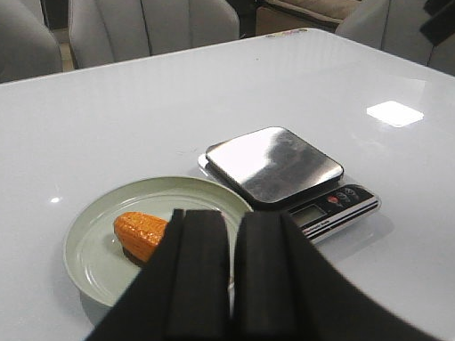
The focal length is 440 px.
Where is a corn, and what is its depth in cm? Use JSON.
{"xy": [139, 230], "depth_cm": 42.7}
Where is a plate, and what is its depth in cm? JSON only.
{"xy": [94, 255], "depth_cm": 44.2}
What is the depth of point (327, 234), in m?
0.47
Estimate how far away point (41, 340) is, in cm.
37.2
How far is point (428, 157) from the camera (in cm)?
64.4
